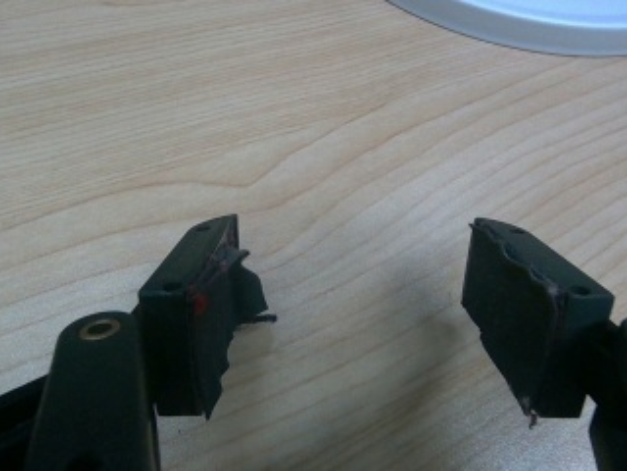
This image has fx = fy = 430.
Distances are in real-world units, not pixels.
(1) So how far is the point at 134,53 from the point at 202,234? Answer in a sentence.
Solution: That's roughly 11.0 cm.
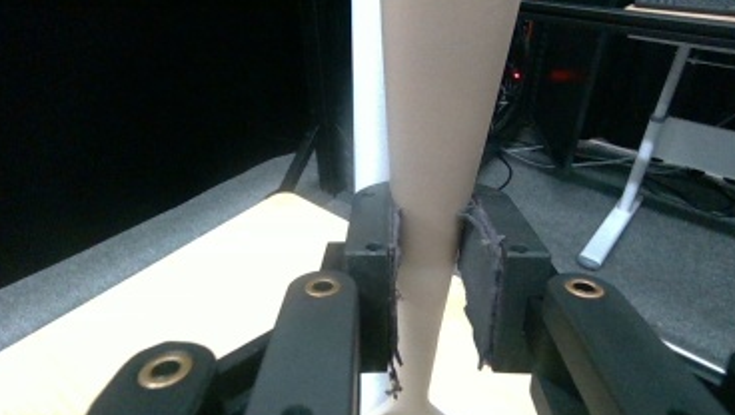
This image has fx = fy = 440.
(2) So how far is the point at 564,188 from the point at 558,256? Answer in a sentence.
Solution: That's roughly 42.8 cm.
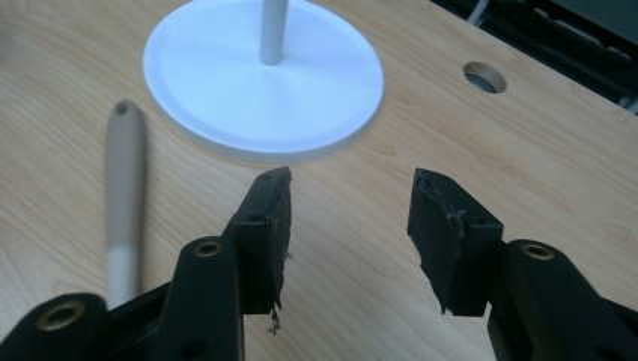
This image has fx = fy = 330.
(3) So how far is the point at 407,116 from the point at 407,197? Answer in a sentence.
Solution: That's roughly 8.7 cm.
